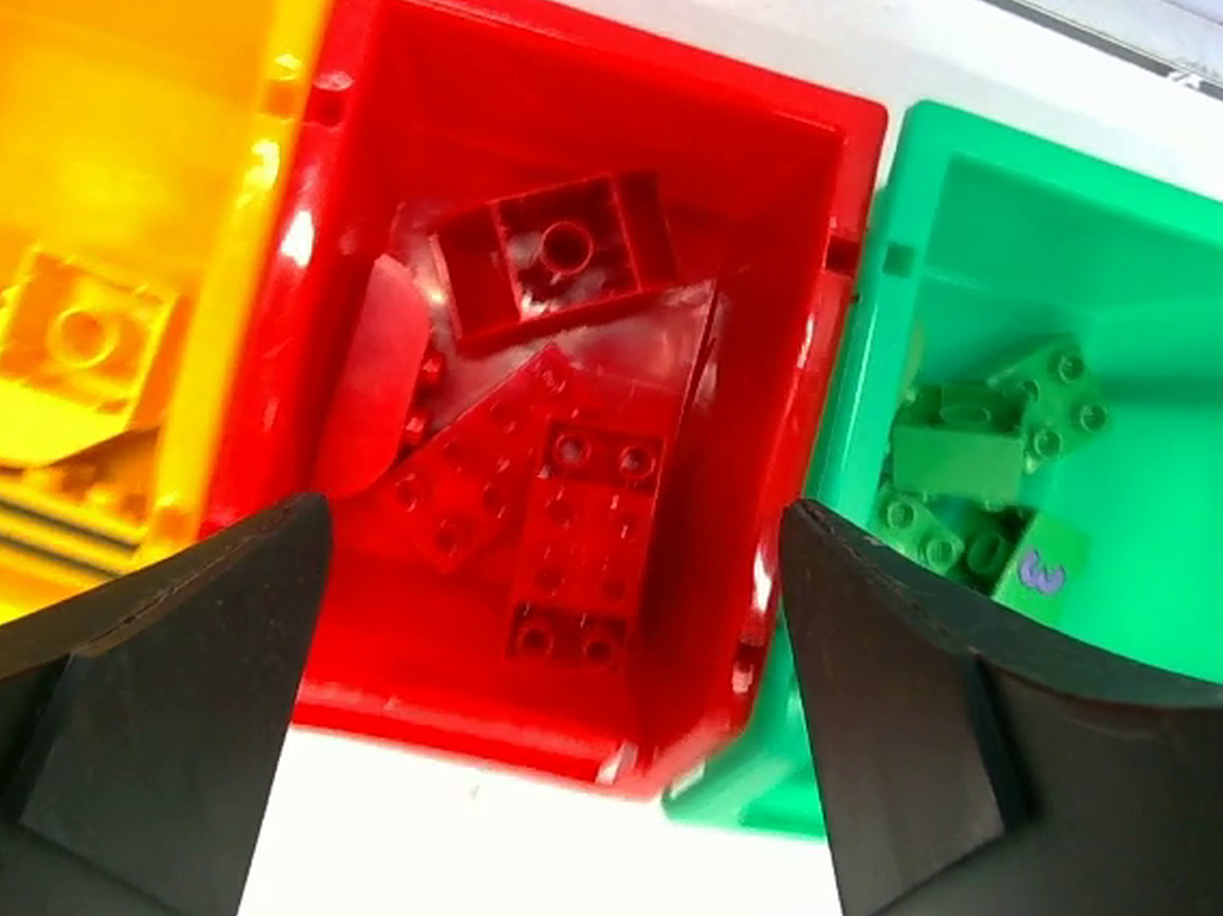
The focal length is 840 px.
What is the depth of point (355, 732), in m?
0.202
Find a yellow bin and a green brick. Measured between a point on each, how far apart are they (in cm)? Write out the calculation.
Yellow bin: pixel (106, 50), depth ≈ 22.4 cm
Green brick: pixel (1067, 411), depth ≈ 23.4 cm
Difference across the image ≈ 28.2 cm
Depth difference = 23.4 - 22.4 = 1.0 cm
Total distance = √(difference across the image² + depth difference²) = √(28.2² + 1.0²) = 28.2 cm
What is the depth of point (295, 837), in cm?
24.4
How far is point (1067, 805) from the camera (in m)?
0.060
